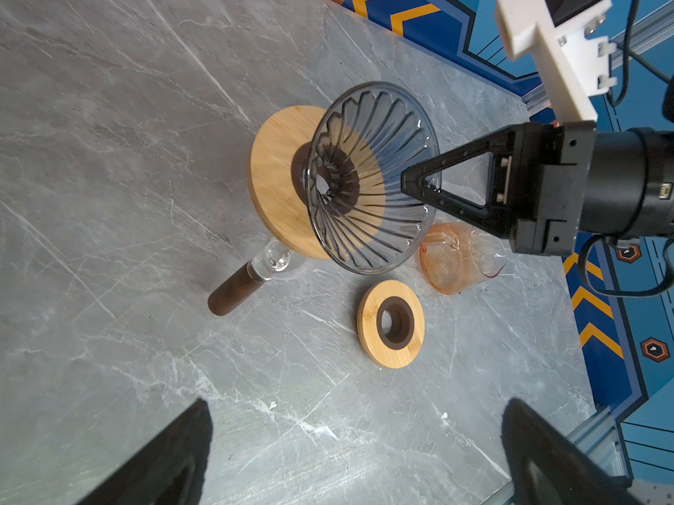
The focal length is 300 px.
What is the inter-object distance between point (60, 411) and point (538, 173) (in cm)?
35.3

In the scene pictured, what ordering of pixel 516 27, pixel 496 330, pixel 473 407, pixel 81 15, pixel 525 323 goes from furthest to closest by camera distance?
pixel 525 323, pixel 496 330, pixel 473 407, pixel 81 15, pixel 516 27

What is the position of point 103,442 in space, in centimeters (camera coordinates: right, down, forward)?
(-17.7, 13.6, 24.7)

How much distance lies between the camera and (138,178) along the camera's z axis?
290mm

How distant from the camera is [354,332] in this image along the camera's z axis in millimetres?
369

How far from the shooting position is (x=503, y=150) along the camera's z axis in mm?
176

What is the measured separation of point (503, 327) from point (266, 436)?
1.394 ft

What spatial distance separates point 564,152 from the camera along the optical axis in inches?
5.46

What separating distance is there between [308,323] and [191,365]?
11.6 cm

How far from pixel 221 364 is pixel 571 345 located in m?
0.707

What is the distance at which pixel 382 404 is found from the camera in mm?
370

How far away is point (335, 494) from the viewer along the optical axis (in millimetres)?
323

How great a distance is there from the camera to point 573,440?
559 millimetres

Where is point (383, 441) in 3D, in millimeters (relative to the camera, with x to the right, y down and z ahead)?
(57, 211, 361)

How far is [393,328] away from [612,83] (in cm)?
31.0

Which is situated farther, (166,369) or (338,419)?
(338,419)

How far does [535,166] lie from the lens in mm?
166

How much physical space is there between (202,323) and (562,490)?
287 millimetres

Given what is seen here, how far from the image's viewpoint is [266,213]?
0.212 metres

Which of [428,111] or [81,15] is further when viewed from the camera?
[428,111]

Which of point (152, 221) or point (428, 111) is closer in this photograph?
point (152, 221)

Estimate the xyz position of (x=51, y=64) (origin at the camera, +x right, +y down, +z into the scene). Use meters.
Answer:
(-0.244, -0.151, 0.274)

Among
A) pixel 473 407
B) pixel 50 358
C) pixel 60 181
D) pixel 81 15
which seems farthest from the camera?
pixel 473 407
